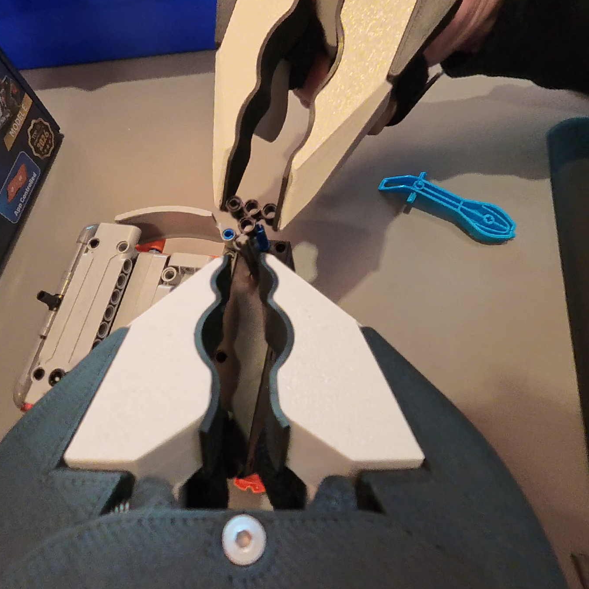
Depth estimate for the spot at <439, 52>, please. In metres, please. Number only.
0.193
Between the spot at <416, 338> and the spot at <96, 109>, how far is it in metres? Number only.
0.338
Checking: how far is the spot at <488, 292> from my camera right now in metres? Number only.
0.270
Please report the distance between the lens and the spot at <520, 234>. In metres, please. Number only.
0.286
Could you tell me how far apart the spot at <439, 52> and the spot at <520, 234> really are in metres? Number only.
0.152
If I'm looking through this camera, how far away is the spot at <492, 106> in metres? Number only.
0.322
